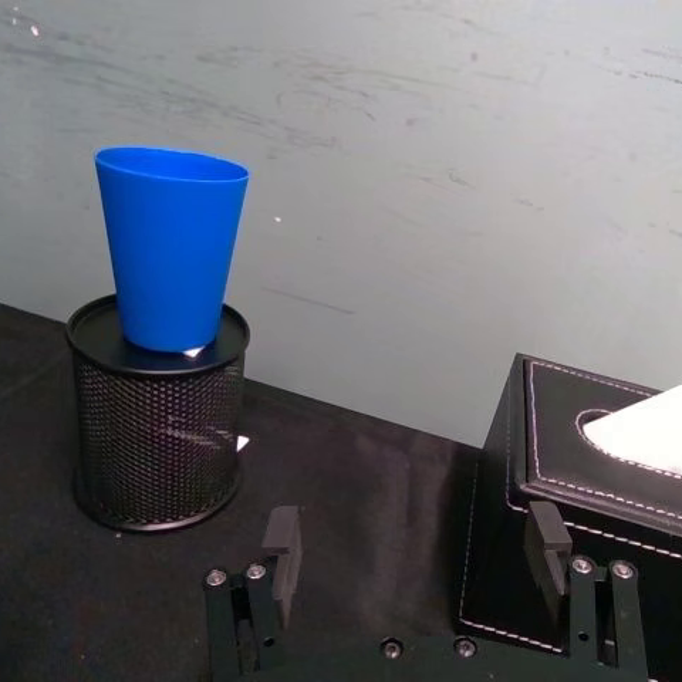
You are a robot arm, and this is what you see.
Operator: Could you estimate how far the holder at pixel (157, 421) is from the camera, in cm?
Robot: Around 25.0 centimeters.
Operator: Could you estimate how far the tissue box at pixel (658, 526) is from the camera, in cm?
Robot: Around 21.6 centimeters.
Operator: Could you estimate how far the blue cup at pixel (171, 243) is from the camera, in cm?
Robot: Around 22.7 centimeters.
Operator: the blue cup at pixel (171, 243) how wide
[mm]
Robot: Around 51 millimeters.
